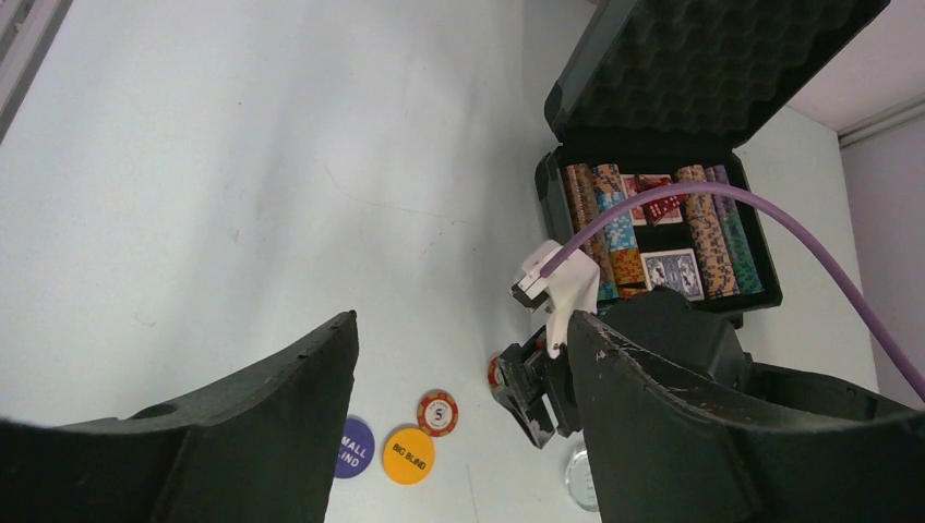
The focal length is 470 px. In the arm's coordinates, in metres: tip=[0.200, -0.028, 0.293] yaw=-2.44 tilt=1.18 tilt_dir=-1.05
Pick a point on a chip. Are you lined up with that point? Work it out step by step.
Chip: pixel (437, 411)
Where the gripper would land if it went straight down: (334, 369)
Offset right in the image: about 0.096 m
Offset up in the image: about -0.037 m
Image right, in the arm's axes = (cos(yaw), sin(yaw)) = (cos(-2.44), sin(-2.44)) = (-0.764, -0.645)
Image up, in the arm's axes = (-sin(yaw), cos(yaw)) = (0.645, -0.764)
Move = offset right * image right + offset up * image up = 0.096 * (-0.764, -0.645) + (-0.037) * (0.645, -0.764) = (-0.097, -0.034) m
Goal = tip + move = (0.200, -0.028) + (-0.097, -0.034) = (0.103, -0.062) m
Length of the move = sqrt((-0.097)^2 + (-0.034)^2) = 0.103 m
Lined up (within 0.02 m)? 0.103 >= 0.02, so no
